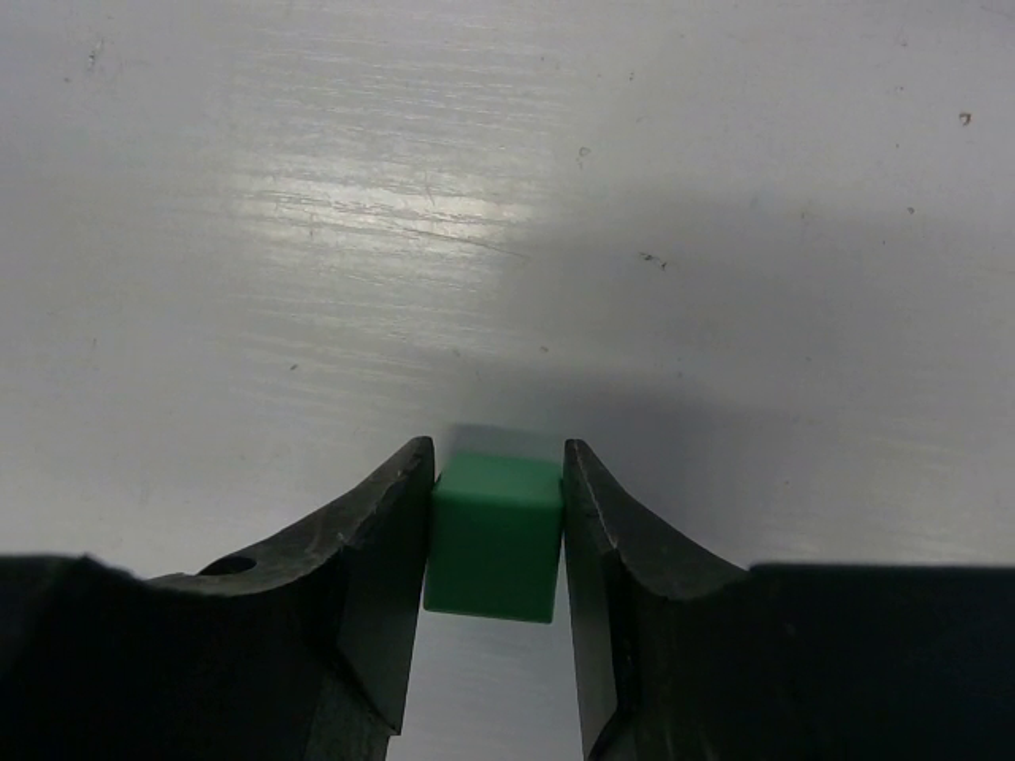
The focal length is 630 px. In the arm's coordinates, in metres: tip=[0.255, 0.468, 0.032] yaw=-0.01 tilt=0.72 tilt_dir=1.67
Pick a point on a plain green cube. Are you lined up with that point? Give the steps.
Plain green cube: at (498, 506)
Going straight down, the gripper lands at: (497, 455)
Offset right in the picture ≈ 0.003 m
Offset up in the picture ≈ -0.005 m
Picture right, in the arm's axes = (cos(yaw), sin(yaw)) = (cos(-0.01), sin(-0.01)) = (1.000, -0.010)
Picture up, in the arm's axes = (-sin(yaw), cos(yaw)) = (0.010, 1.000)
Move = offset right * picture right + offset up * picture up = 0.003 * (1.000, -0.010) + (-0.005) * (0.010, 1.000) = (0.003, -0.005) m
Target = tip + move = (0.255, 0.468) + (0.003, -0.005) = (0.258, 0.463) m
Distance to move = sqrt(0.003^2 + (-0.005)^2) = 0.006 m
Lined up (within 0.02 m)? 0.006 < 0.02, so yes
